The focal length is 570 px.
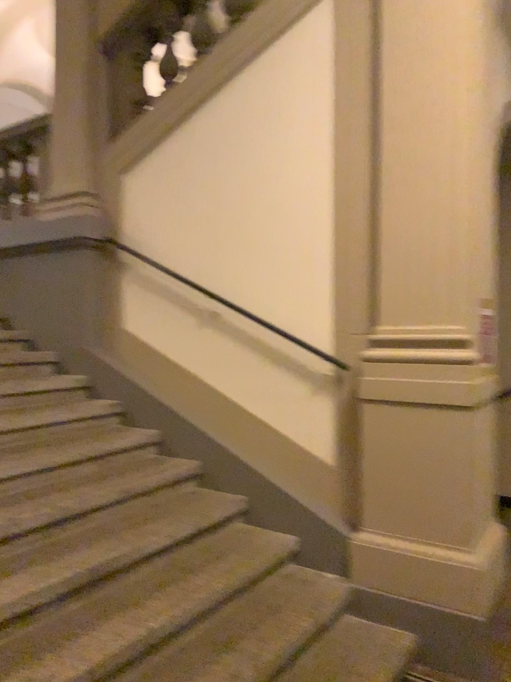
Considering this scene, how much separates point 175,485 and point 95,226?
1920 mm

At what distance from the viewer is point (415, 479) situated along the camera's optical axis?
8.51ft

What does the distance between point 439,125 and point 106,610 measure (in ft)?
8.16

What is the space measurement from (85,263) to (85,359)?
26.4 inches

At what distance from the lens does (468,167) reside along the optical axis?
2.54 metres

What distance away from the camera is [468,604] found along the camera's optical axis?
249 cm

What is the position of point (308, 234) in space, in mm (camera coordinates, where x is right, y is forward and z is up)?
(296, 3086, 539)

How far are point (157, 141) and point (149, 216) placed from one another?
485 mm

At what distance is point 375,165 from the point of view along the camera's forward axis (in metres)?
2.78

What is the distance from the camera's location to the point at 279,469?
3.13m

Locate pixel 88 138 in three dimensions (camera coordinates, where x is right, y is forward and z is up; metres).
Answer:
(-1.18, 4.00, 1.38)

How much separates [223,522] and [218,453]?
47 centimetres

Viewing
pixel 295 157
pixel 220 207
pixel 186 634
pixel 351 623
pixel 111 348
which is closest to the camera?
pixel 186 634

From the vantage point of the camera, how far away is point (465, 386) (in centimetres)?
247

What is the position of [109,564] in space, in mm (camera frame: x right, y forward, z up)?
(-608, 2373, -967)

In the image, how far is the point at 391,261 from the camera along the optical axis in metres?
2.77

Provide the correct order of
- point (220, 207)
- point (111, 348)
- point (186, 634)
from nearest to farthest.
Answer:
point (186, 634) → point (220, 207) → point (111, 348)

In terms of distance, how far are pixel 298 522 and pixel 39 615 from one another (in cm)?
137

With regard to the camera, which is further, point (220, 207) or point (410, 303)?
point (220, 207)

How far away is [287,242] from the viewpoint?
3.16m

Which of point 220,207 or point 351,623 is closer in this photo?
point 351,623

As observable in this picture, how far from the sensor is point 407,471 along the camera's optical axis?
2.61 metres

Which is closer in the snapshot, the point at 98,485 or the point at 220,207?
the point at 98,485
